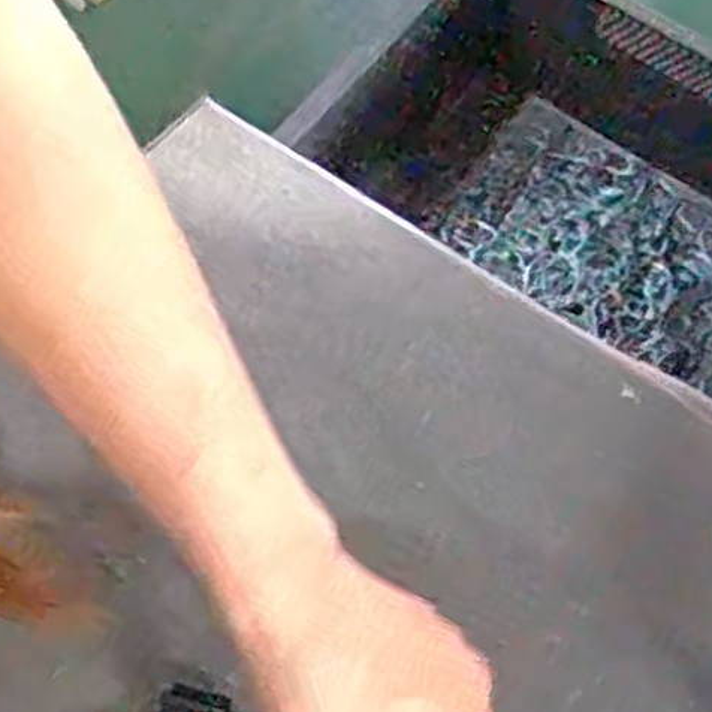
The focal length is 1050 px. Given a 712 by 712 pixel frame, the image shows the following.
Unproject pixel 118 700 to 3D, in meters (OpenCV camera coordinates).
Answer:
(-0.094, 0.137, 0.418)

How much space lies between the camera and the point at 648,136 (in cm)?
73.7

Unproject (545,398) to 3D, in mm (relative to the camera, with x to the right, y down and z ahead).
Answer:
(89, 20, 487)

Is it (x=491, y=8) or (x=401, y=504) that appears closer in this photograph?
(x=401, y=504)

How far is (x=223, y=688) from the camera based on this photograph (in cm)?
41.7

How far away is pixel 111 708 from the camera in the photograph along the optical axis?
1.366 ft

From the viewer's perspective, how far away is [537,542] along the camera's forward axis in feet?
1.483

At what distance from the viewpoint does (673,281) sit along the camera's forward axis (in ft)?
2.281

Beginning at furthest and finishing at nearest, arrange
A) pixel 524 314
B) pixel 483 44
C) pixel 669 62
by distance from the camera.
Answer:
1. pixel 483 44
2. pixel 669 62
3. pixel 524 314

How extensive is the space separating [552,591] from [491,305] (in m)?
0.146

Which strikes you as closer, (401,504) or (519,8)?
(401,504)

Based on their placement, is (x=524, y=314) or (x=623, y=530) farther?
(x=524, y=314)

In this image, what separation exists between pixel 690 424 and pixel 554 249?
0.245 m

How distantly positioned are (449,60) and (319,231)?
292 millimetres

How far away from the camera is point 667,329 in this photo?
2.247 feet

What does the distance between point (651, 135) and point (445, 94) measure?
0.159 m

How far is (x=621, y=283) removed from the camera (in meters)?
0.686

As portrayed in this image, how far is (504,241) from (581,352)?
22.9cm

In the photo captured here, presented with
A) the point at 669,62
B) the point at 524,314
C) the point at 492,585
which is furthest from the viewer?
the point at 669,62

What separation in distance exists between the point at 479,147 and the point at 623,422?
368 mm

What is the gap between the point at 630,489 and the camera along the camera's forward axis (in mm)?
460

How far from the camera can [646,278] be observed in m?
0.690

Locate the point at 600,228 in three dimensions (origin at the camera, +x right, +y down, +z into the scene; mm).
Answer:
(163, -85, 699)
